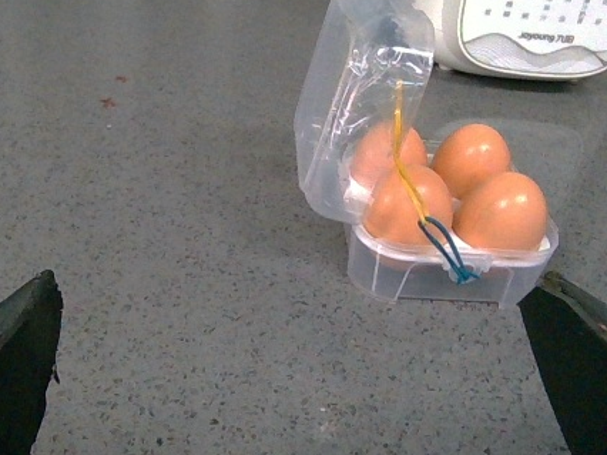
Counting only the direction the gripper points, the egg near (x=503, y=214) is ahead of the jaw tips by 13.5 cm.
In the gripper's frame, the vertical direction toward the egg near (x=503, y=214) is down.
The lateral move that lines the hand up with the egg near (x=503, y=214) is 11.0 cm to the right.
